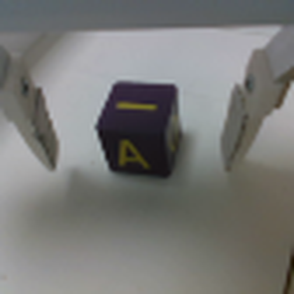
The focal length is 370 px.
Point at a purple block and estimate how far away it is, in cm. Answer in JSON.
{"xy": [138, 134], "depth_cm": 17.0}
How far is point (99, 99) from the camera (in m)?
0.24
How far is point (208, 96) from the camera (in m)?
0.23
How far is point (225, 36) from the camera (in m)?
0.27
